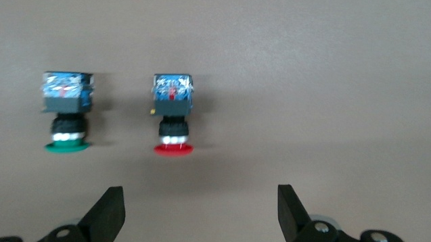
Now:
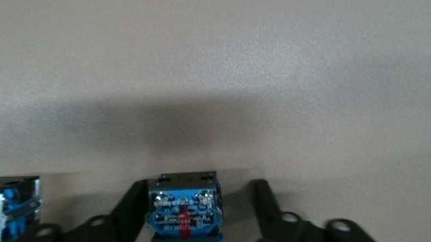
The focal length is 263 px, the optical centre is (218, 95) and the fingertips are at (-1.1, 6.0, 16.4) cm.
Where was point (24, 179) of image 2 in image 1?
[86, 73]
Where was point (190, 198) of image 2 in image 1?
[175, 80]
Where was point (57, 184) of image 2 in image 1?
[102, 79]
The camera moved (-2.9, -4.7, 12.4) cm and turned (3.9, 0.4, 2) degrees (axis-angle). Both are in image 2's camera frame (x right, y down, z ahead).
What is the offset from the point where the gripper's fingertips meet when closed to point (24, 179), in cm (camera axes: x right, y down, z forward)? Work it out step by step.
Same point in image 1: (86, 73)
Lens distortion: small
Without the rotation = (86, 73) rotated by (-3.9, -0.4, -2) degrees = (84, 96)
Parallax in y = 96 - 179 = -83 px
Pixels from centre = 96 - 95 = 1 px
Depth = (focal length * move down - pixels from centre * move ahead) / parallax = (263 * (-4.7) - 1 * 12.4) / (-83) = (-1236.1 - 12.4) / (-83) = -1248.5 / (-83) = 15.0 cm
Right of the camera ≈ -11.2 cm
Down from the camera ≈ 4.9 cm
From the fingertips = (right, down, depth) - fingertips = (-11.2, 4.9, 15.0) - (-1.1, 6.0, 16.4) = (-10.1, -1.1, -1.4) cm
Between the fingers? no
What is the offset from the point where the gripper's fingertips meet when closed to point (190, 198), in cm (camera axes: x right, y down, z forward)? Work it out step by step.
Same point in image 1: (175, 80)
Lens distortion: small
Without the rotation = (175, 80) rotated by (-3.9, -0.4, -2) degrees = (173, 99)
Parallax in y = 99 - 198 = -99 px
Pixels from centre = 99 - 95 = 4 px
Depth = (focal length * move down - pixels from centre * move ahead) / parallax = (263 * (-4.7) - 4 * 12.4) / (-99) = (-1236.1 - 49.6) / (-99) = -1285.7 / (-99) = 13.0 cm
Right of the camera = (x - centre x) * depth / focal length = (190 - 218) * 13.0 / 263 = -1.4 cm
Down from the camera = (y - centre y) * depth / focal length = (198 - 95) * 13.0 / 263 = 5.1 cm
From the fingertips = (right, down, depth) - fingertips = (-1.4, 5.1, 13.0) - (-1.1, 6.0, 16.4) = (-0.3, -0.9, -3.4) cm
Between the fingers? maybe
